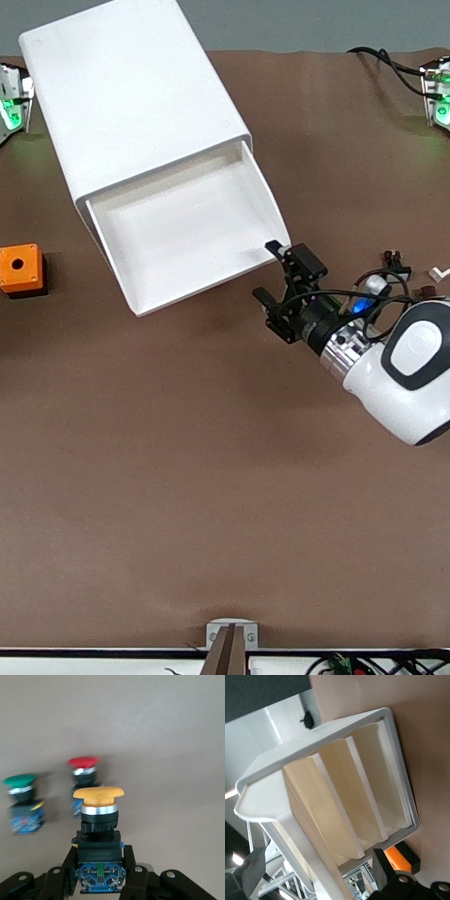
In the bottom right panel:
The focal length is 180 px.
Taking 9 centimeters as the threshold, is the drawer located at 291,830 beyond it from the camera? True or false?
true
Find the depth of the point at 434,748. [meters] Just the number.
0.284
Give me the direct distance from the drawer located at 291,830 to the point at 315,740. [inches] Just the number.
7.4
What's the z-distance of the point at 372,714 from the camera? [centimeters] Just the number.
31.4
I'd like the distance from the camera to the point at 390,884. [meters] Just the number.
0.102
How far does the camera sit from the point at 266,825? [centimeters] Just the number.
26.9
